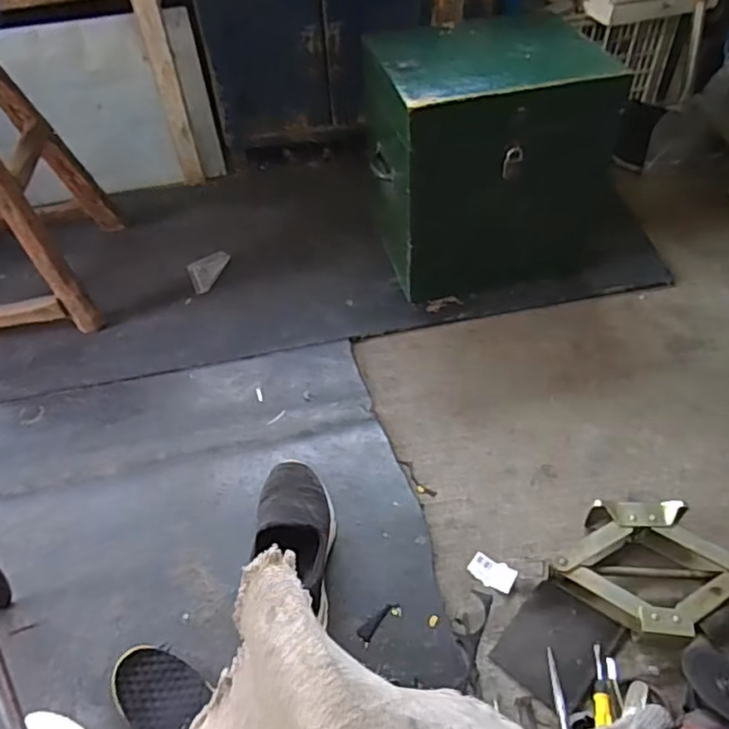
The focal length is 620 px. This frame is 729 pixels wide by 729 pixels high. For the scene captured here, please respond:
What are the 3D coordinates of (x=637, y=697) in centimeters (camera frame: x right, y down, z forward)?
(29.9, 36.4, 66.4)

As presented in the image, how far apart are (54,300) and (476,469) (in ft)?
2.413

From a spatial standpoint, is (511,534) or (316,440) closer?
(511,534)

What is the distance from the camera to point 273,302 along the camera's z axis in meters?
1.109

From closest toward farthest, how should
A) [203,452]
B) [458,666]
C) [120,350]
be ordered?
[458,666], [203,452], [120,350]

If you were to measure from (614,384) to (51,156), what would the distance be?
3.293ft

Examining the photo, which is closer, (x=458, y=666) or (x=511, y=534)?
(x=458, y=666)

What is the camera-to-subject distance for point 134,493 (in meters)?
0.866

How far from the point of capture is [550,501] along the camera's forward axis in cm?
86.1

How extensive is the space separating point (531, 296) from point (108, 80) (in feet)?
2.900

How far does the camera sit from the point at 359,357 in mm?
1034

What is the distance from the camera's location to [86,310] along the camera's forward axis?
105.0cm

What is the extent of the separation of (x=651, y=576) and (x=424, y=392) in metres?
0.408

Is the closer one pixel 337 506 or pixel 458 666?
pixel 458 666

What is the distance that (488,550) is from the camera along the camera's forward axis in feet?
2.690

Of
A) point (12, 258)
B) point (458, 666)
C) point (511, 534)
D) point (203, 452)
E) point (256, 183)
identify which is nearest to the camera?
point (458, 666)

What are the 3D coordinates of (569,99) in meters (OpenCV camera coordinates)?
(0.281, -0.364, 0.851)

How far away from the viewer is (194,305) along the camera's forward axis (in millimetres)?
1108

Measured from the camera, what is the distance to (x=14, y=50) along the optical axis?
3.522ft

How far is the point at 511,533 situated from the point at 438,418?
20.8 centimetres

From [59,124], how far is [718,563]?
1285mm

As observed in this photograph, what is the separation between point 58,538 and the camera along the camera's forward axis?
0.823m

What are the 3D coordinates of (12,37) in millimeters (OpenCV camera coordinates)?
(-591, -548, 1065)
